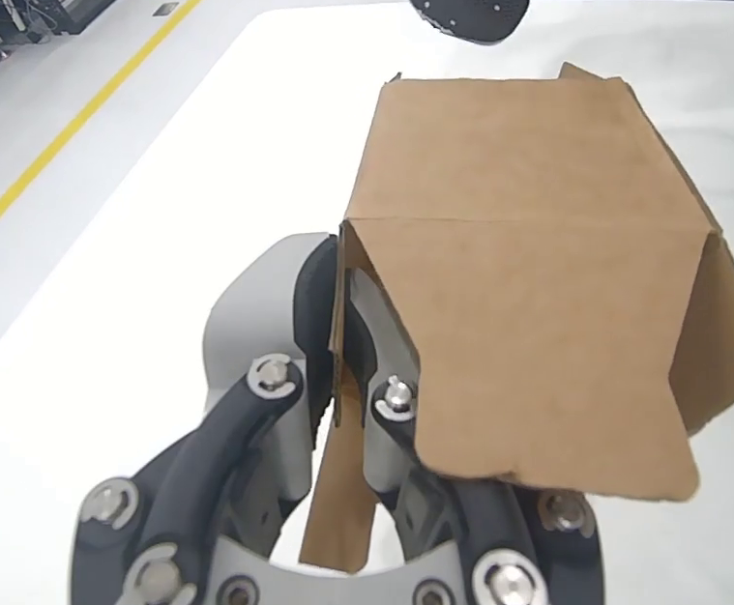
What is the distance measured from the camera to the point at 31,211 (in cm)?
153.8

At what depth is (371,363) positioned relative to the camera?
0.095 metres

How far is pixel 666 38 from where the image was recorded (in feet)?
1.365

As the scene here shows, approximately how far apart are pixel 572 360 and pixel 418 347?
26 mm

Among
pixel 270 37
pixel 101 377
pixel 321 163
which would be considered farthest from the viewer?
pixel 270 37

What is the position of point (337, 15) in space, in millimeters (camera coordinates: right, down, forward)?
(-37, -363, 559)

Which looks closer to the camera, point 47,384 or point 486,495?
point 486,495

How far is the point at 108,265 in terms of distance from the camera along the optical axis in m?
0.426

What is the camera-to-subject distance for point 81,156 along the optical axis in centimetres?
164.7

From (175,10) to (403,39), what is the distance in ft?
7.335

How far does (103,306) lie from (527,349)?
0.416 metres

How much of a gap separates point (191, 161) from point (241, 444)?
468 mm

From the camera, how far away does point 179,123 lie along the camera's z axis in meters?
0.517

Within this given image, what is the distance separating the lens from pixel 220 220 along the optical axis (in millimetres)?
425

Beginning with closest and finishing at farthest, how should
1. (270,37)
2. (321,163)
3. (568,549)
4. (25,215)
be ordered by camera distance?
(568,549), (321,163), (270,37), (25,215)

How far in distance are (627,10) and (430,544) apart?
553mm

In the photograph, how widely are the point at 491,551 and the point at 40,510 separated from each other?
379mm

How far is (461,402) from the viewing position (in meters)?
0.077

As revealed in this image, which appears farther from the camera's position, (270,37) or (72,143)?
(72,143)

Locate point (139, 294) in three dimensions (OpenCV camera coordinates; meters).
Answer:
(-0.204, -0.007, 0.400)

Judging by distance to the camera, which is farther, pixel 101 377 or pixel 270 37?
pixel 270 37

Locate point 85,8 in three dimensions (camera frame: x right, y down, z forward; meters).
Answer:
(-1.518, -1.590, 2.245)

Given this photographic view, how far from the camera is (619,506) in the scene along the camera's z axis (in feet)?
0.826
